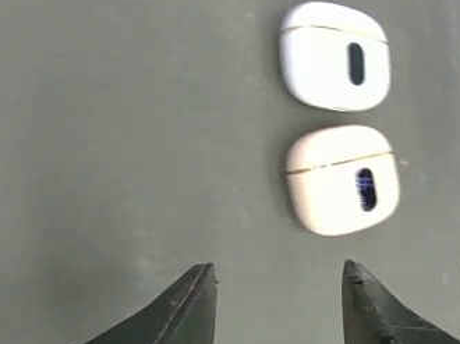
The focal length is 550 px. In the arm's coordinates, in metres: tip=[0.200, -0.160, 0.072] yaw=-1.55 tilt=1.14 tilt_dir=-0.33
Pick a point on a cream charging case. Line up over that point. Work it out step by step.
Cream charging case: at (339, 167)
Spot straight below the gripper: (176, 280)
Offset right in the image ≈ 0.060 m
Offset up in the image ≈ 0.045 m
Image right, in the arm's axes = (cos(yaw), sin(yaw)) = (cos(-1.55), sin(-1.55)) = (0.021, -1.000)
Image up, in the arm's axes = (-sin(yaw), cos(yaw)) = (1.000, 0.021)
Move = offset right × image right + offset up × image up = 0.060 × (0.021, -1.000) + 0.045 × (1.000, 0.021) = (0.046, -0.059) m
Goal = tip + move = (0.200, -0.160) + (0.046, -0.059) = (0.246, -0.219) m
Distance to move = √(0.046² + (-0.059)²) = 0.075 m
Lined up already (within 0.02 m)? 0.075 ≥ 0.02, so no
